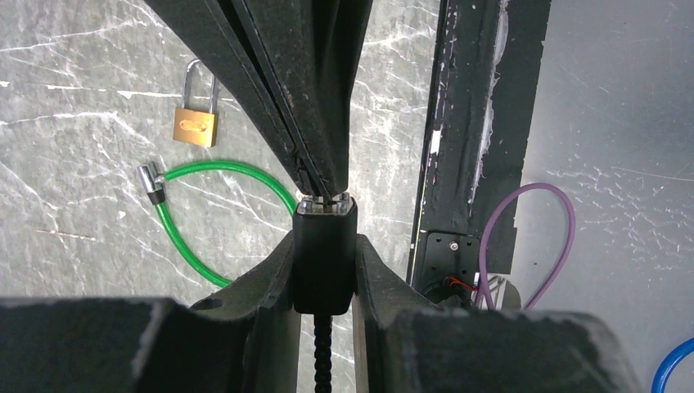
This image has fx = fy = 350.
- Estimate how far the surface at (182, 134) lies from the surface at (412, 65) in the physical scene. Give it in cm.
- about 32.0 cm
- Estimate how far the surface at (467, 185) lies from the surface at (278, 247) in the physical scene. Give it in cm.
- about 38.7 cm
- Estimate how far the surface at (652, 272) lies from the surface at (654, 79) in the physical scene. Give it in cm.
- about 24.2 cm
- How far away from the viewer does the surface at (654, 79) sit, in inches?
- about 16.2 in
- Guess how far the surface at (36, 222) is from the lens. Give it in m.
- about 0.553 m
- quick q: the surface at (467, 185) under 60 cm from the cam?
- yes
